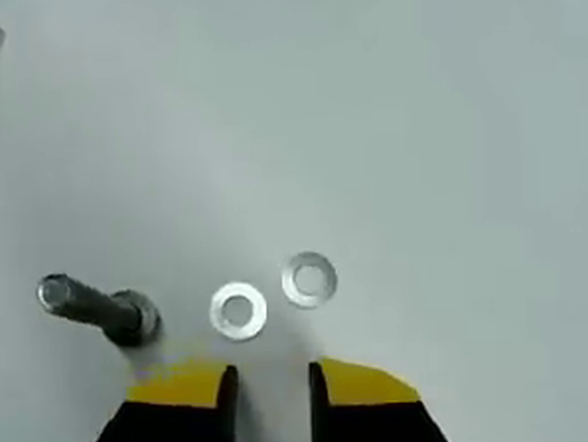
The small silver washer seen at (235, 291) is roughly 0.02 metres across.
